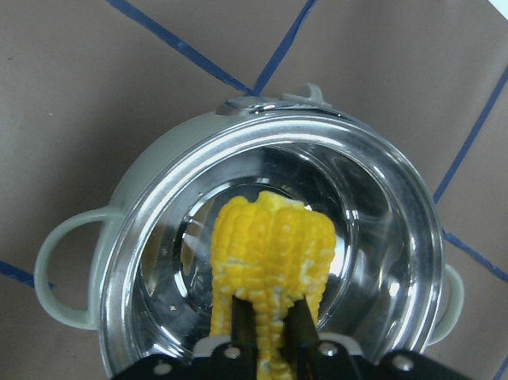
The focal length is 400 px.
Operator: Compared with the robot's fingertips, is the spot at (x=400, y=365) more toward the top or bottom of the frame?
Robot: Bottom.
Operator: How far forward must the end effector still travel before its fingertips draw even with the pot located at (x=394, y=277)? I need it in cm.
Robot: 15 centimetres.
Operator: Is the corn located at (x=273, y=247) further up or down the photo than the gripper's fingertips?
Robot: Up.
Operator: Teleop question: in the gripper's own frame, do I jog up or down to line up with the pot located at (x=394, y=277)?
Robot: Down.
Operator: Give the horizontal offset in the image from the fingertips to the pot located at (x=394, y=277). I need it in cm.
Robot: Right by 11 centimetres.
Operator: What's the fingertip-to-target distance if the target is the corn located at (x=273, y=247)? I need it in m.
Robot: 0.03 metres.
